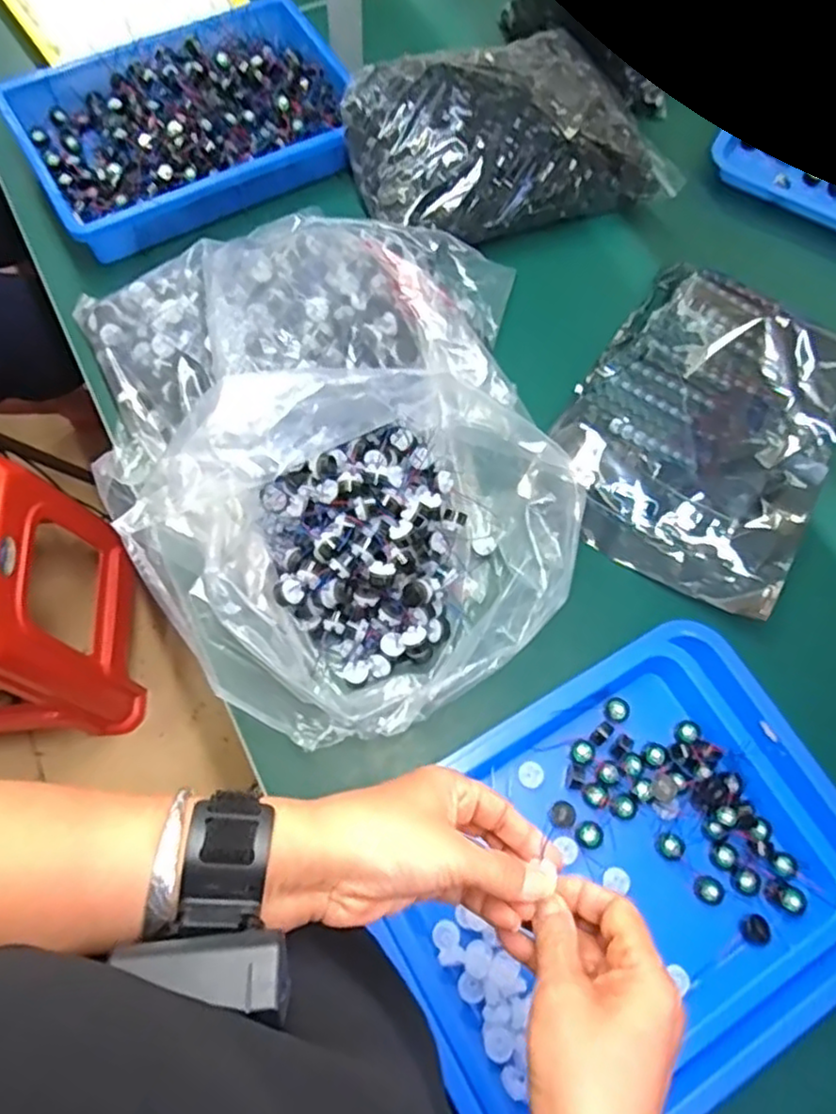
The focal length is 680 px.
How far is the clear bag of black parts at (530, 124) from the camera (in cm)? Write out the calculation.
Edge pixels: (352, 172), (627, 104)
Physical size ≈ 32.5 cm
Size in the image = sqrt((627 - 352)^2 + (172 - 104)^2) = 283 px
Distance = focal length * physical size / size in the image = 680 * 32.5 / 283 = 78.1 cm
